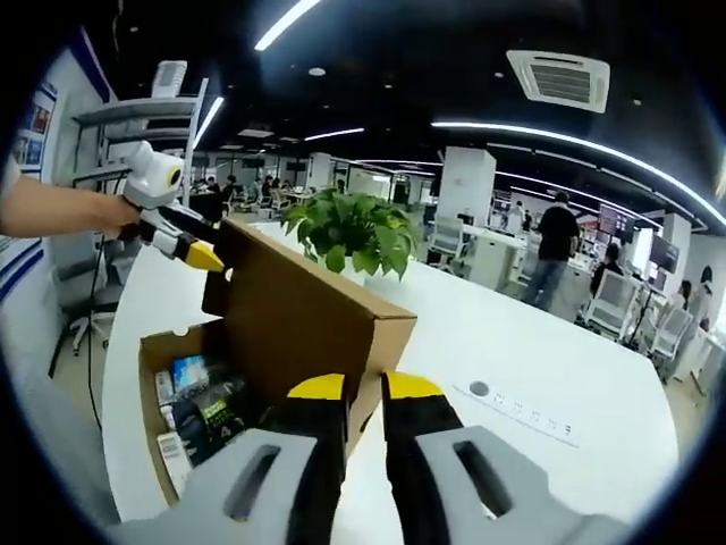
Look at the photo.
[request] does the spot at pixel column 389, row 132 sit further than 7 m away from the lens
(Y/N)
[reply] N
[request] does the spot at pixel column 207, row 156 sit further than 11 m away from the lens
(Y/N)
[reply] N
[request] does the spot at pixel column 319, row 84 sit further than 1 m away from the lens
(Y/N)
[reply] Y
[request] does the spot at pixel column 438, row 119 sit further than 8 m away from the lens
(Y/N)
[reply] N
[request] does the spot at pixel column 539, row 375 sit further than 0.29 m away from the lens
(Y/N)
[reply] Y
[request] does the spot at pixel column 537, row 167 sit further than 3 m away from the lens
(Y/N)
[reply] Y
